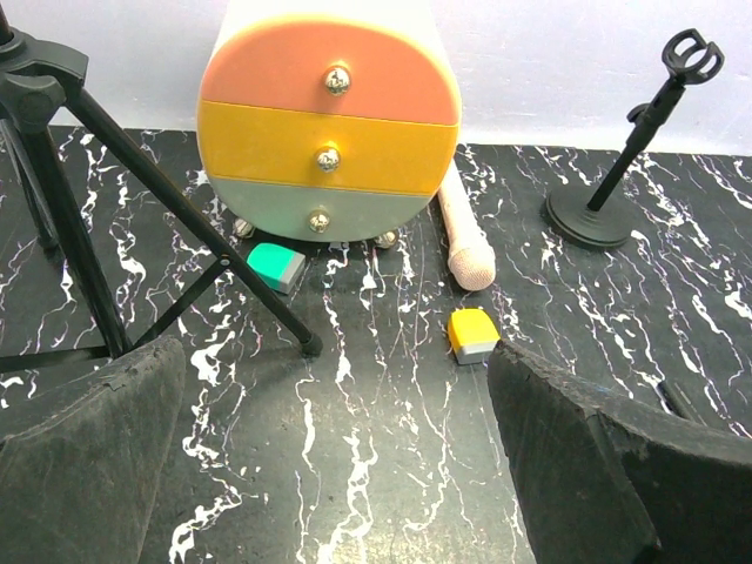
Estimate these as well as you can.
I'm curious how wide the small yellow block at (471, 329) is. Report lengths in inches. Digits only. 1.9
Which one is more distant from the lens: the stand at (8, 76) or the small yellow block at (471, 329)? small yellow block
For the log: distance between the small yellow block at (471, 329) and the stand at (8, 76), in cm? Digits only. 41.0
